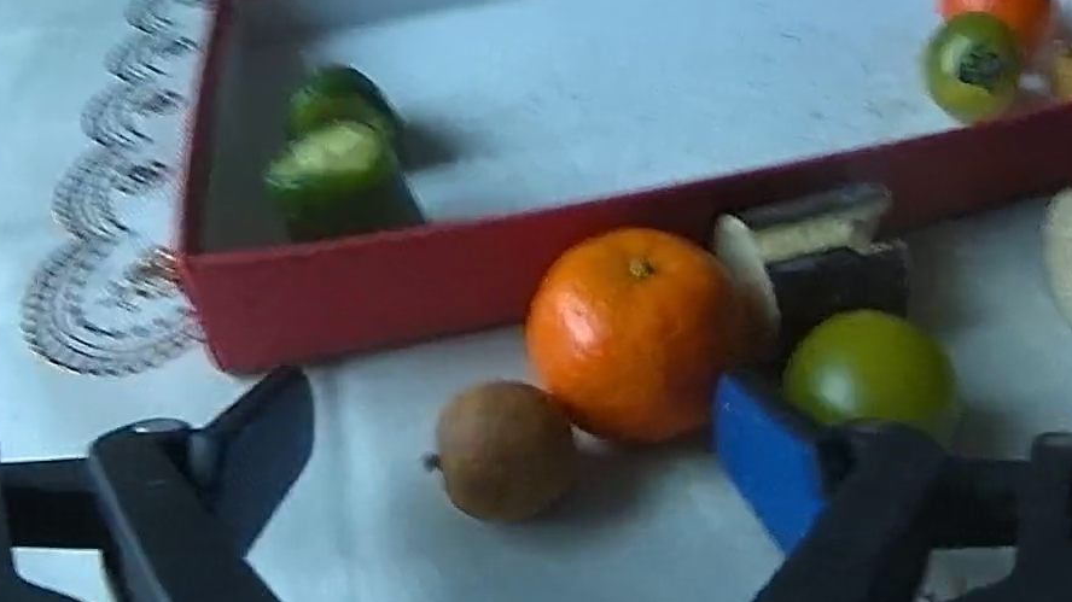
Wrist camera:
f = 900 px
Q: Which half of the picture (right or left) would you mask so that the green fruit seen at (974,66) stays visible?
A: left
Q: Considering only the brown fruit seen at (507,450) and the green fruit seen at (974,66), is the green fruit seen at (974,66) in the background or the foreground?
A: the background
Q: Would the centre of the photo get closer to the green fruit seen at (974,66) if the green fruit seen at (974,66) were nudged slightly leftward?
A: yes
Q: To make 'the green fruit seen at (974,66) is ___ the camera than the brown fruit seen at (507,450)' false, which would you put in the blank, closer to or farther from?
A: closer to
